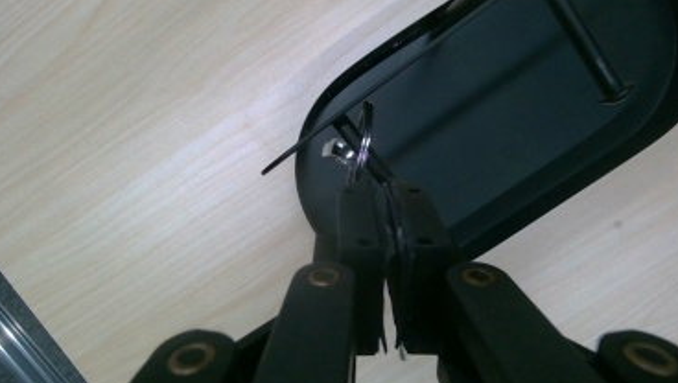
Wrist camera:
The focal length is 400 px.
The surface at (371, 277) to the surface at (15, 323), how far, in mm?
The distance is about 1267 mm.
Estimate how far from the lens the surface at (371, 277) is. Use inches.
Close to 3.2 in.
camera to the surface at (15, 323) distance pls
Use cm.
99.9 cm.
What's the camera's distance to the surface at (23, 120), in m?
0.288 m or so.
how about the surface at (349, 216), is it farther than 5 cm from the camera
Yes.
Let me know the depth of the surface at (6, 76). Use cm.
28.4 cm, roughly.
